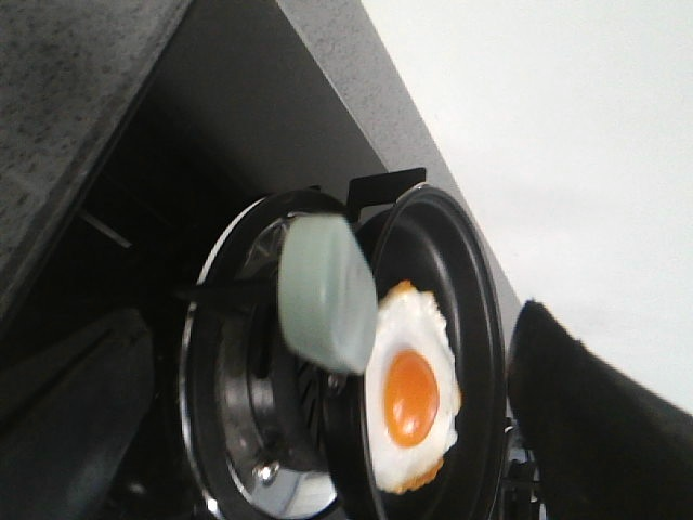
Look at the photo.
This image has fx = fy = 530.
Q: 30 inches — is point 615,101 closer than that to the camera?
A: yep
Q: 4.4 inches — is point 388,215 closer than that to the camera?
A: nope
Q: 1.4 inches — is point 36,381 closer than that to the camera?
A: nope
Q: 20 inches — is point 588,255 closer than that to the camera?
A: nope
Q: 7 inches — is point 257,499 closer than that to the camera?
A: nope
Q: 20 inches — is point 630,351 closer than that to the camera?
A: nope
